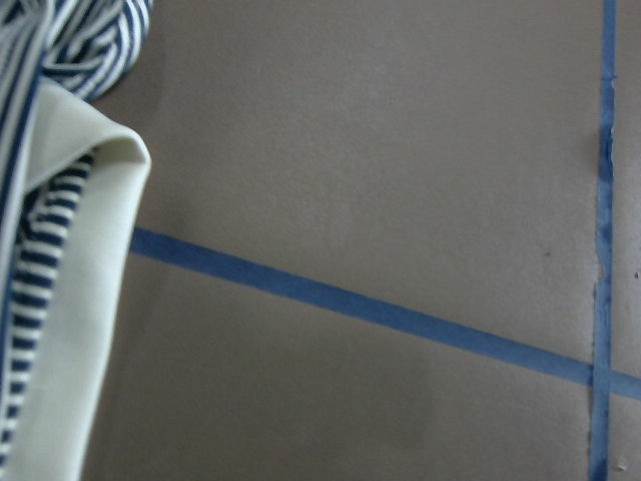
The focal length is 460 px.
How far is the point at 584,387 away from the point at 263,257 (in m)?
0.161

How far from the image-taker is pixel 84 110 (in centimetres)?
15.8

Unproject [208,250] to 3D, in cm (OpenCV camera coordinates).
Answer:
(-4.4, 0.4, 18.1)

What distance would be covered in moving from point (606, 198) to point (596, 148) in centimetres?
3.0

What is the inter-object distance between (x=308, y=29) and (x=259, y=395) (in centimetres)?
16.8

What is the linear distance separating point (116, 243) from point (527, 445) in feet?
0.609

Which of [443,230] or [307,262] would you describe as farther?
[443,230]

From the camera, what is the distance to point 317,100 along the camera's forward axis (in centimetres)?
21.4

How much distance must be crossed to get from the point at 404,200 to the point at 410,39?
91 millimetres

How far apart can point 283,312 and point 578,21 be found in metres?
0.259

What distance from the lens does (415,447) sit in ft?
0.606

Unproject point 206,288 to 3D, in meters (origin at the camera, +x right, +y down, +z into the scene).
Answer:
(-0.044, 0.019, 0.177)

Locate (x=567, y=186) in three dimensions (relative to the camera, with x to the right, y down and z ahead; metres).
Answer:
(0.130, -0.028, 0.246)

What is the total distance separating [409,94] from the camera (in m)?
0.231

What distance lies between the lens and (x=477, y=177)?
9.03 inches

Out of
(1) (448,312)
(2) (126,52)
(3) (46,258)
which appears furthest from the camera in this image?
(1) (448,312)

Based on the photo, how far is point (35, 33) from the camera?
6.34 inches

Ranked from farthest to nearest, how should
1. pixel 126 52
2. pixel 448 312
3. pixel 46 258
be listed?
pixel 448 312 > pixel 126 52 > pixel 46 258

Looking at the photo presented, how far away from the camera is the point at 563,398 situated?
0.211 metres

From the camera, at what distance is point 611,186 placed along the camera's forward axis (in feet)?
0.838

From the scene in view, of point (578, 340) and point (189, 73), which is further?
point (578, 340)

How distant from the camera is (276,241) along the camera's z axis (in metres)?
0.190

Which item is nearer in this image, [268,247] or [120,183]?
[120,183]
